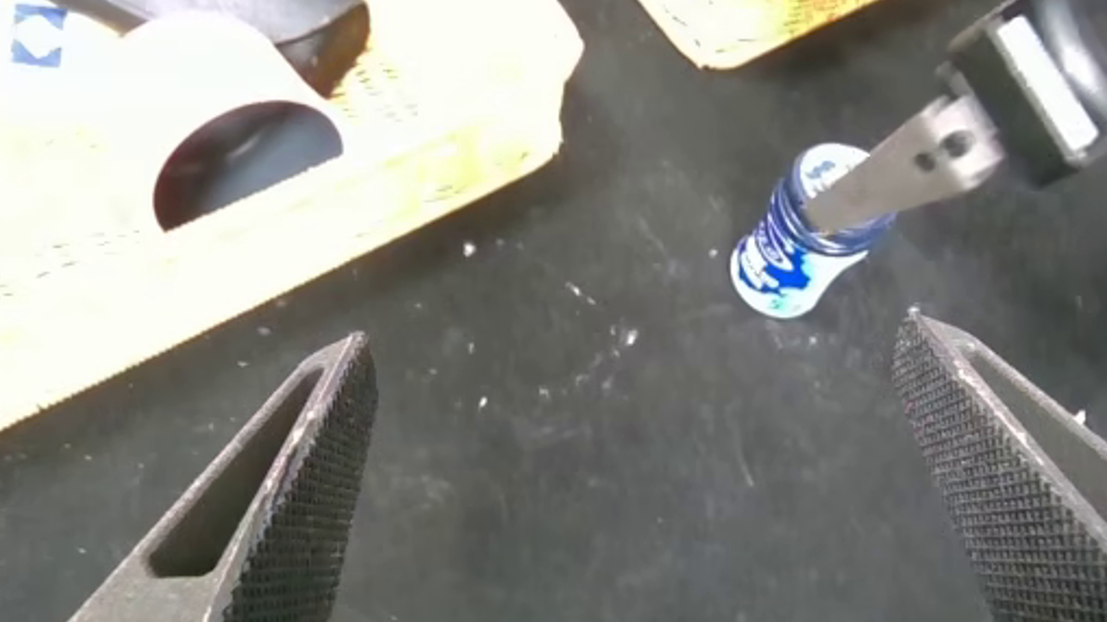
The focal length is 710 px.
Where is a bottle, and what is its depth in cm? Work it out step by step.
Location: (792, 257)
Endpoints: (770, 199), (852, 264)
Apparent size = sqrt((852 - 770)^2 + (264 - 199)^2) = 105 px
True size ≈ 4.5 cm
Depth = focal length * true size / apparent size = 710 * 4.5 / 105 = 30.4 cm
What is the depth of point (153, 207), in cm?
26.6
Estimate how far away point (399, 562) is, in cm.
29.2
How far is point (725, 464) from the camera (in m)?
0.327
